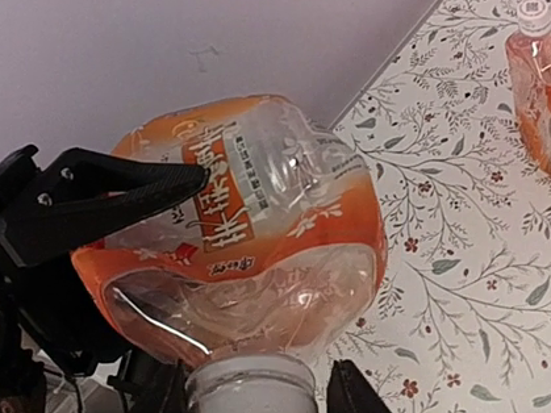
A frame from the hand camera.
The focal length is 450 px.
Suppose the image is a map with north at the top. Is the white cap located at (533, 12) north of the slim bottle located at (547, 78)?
yes
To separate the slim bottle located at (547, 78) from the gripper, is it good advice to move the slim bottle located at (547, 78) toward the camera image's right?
yes
